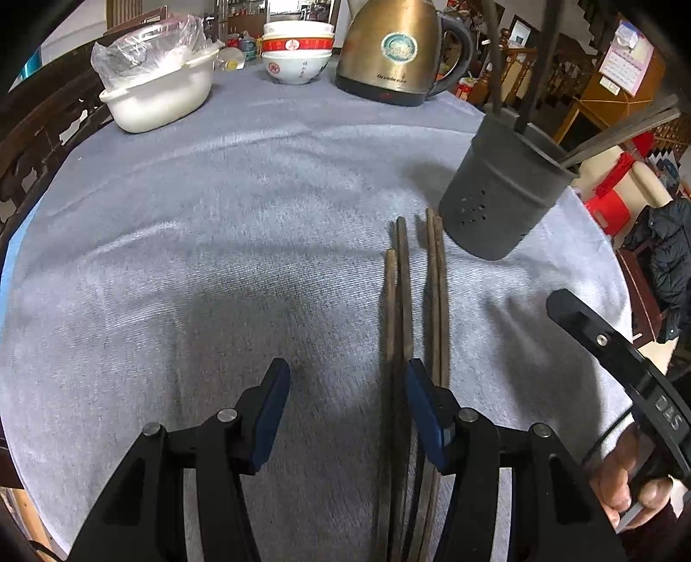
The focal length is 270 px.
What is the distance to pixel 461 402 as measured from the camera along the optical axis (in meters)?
0.141

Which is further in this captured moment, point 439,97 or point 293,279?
point 439,97

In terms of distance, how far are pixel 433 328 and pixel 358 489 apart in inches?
4.07

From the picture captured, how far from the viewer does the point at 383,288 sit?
0.170 m

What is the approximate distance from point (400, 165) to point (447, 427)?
0.803 ft

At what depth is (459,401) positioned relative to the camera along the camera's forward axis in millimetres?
141

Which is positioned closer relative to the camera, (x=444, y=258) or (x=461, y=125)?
(x=444, y=258)

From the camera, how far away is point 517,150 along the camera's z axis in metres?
0.119

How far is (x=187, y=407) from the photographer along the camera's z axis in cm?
11.6

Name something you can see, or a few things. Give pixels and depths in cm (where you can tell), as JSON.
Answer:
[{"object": "plastic bag", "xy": [150, 54]}, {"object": "dark grey perforated holder", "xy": [501, 202], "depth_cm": 15.5}, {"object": "brass kettle", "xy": [388, 47]}]

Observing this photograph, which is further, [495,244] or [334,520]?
[495,244]

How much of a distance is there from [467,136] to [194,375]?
449 millimetres

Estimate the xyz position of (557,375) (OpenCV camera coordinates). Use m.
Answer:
(0.174, 0.064, 0.158)

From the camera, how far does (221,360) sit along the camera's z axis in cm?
13.2

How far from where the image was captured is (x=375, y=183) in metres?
0.220

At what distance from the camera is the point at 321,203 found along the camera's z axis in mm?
198

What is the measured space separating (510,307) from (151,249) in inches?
10.92

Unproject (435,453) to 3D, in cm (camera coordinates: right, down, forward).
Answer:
(2.9, 5.1, 7.2)
